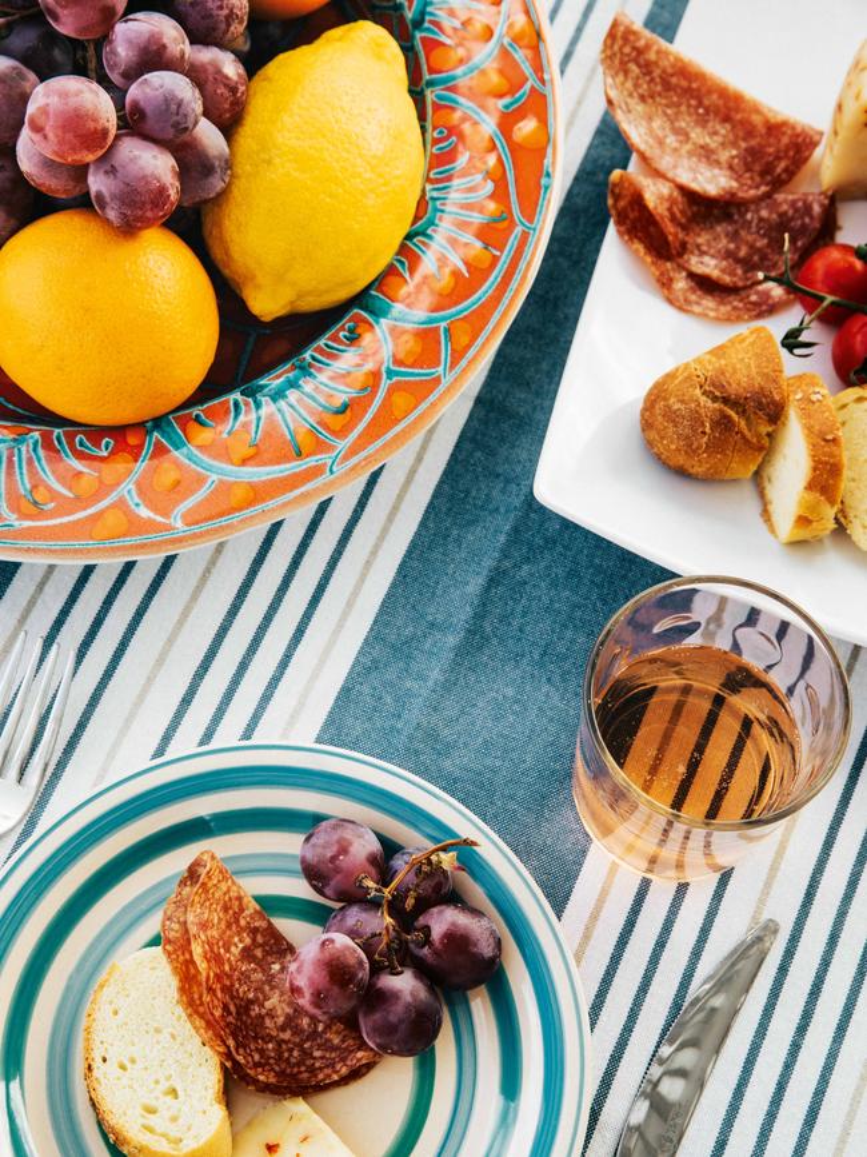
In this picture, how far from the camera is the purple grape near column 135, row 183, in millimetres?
550 millimetres.
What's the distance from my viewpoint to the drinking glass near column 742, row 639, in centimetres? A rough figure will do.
60 centimetres.
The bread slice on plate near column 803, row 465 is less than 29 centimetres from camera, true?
Nope.
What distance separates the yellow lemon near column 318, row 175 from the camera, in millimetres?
573 millimetres.
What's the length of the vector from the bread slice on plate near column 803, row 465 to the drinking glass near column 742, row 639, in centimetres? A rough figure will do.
6 centimetres.
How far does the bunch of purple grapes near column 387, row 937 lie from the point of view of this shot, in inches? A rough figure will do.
22 inches.
